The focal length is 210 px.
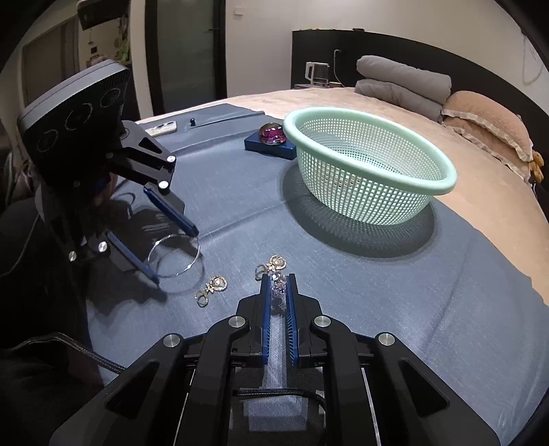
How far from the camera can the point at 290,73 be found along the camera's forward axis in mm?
1917

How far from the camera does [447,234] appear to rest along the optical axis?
0.666ft

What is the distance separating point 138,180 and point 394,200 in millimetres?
223

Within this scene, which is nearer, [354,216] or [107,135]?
[107,135]

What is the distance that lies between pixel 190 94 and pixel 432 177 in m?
1.872

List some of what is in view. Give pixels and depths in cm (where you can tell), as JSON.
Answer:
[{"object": "small crystal earring", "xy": [278, 288], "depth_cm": 14.9}, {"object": "phone", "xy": [161, 128], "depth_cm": 45.0}, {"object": "mint mesh basket", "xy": [360, 191]}, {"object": "purple glass dome", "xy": [272, 135]}]

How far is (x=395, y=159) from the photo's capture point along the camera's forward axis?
0.893ft

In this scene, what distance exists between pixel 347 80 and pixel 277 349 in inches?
81.42

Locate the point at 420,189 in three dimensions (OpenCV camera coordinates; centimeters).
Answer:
(11.7, -3.1, 13.8)

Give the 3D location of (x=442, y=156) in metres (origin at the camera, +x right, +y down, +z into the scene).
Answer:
(0.212, -0.091, 0.193)

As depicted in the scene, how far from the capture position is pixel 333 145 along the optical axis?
301mm

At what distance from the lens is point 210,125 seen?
1.492 feet

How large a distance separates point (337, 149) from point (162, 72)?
5.572 feet

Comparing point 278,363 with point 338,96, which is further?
point 338,96

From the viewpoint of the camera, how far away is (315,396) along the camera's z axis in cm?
10.3

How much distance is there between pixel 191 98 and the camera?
1461 mm

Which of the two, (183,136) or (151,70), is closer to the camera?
(183,136)

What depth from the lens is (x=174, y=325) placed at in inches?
5.46
